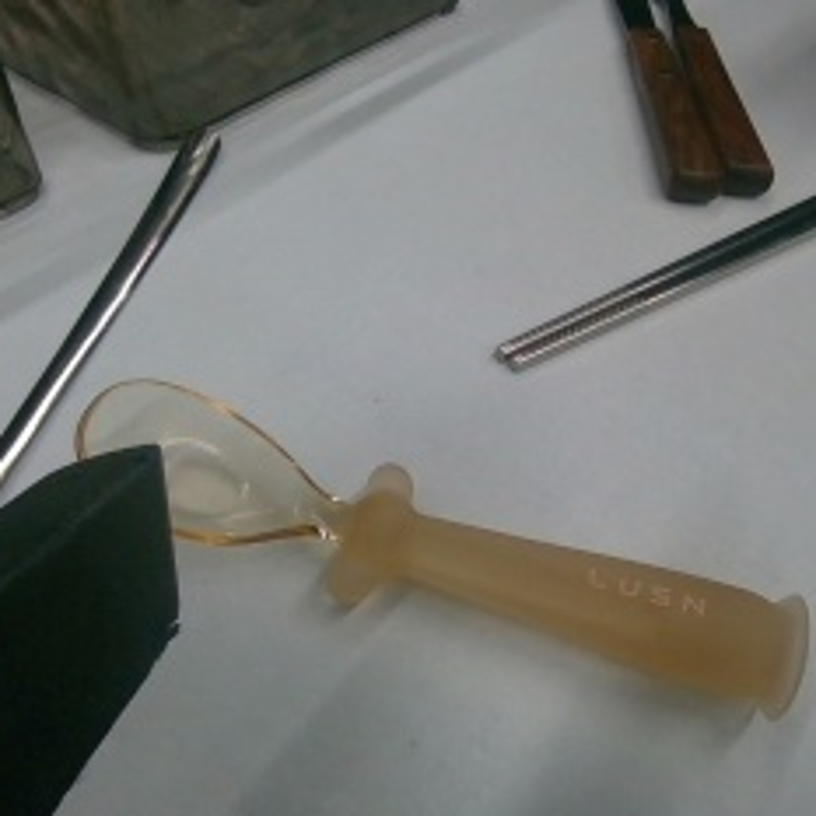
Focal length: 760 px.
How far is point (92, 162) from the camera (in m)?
0.208
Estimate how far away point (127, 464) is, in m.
0.081
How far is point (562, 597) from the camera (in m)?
0.128
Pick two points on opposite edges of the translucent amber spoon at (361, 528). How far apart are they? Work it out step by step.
Physical size ~ 14.3 cm
Edge pixels: (77, 432), (800, 677)
Size in the image = sqrt((800 - 77)**2 + (677 - 432)**2) = 763 px
